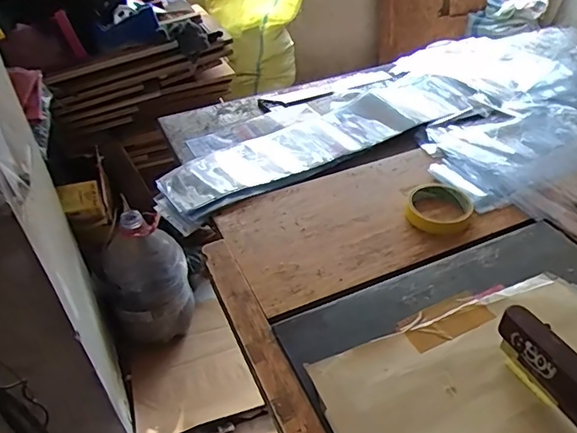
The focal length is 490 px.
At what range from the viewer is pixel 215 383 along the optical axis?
4.716 ft

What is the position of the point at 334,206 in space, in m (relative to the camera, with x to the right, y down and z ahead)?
(0.065, -0.014, 0.700)

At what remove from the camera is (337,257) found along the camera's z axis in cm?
61.8

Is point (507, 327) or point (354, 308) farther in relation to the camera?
point (354, 308)

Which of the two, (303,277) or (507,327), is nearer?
(507,327)

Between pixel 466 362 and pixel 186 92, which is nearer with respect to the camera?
pixel 466 362

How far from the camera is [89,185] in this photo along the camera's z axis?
1293mm

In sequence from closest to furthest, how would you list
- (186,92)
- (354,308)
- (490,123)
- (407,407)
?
1. (407,407)
2. (354,308)
3. (490,123)
4. (186,92)

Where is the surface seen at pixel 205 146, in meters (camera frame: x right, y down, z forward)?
(-0.147, -0.124, 0.880)

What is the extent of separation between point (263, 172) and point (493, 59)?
0.712 metres

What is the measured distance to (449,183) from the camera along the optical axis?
702mm

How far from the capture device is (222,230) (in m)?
0.669

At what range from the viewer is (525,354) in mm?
437

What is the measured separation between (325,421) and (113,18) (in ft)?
4.494

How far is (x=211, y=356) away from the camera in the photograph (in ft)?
4.997

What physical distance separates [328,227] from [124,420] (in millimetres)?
908

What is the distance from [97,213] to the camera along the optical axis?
1.336 meters

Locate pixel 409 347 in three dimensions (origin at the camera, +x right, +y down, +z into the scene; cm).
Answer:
(12.4, 13.4, 50.1)

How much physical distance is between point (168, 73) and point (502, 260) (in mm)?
1266

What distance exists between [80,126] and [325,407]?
1371 mm

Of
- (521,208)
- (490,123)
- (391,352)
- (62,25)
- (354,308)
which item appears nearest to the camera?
(391,352)

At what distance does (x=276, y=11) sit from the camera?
2.104 meters

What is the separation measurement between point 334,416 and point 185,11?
1.467 metres
